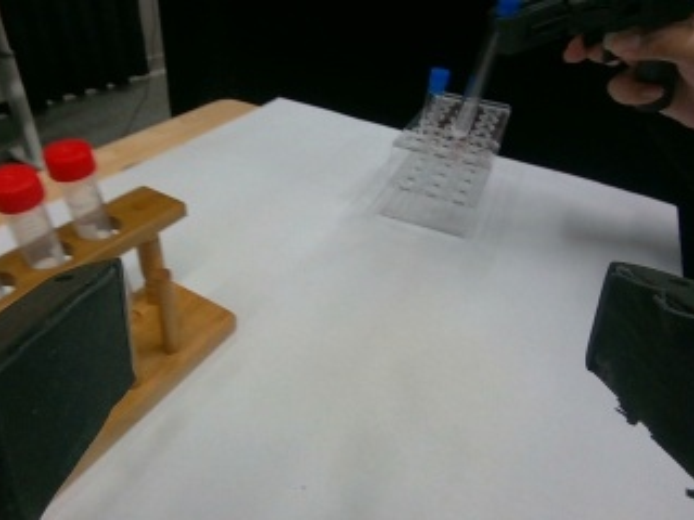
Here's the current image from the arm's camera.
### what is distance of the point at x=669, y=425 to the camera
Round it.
It's 8 centimetres away.

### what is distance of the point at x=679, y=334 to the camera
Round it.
It's 7 centimetres away.

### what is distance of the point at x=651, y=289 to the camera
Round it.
It's 8 centimetres away.

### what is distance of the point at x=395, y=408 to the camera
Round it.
It's 27 centimetres away.

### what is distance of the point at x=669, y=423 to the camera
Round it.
It's 8 centimetres away.

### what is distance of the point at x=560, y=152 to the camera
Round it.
It's 87 centimetres away.

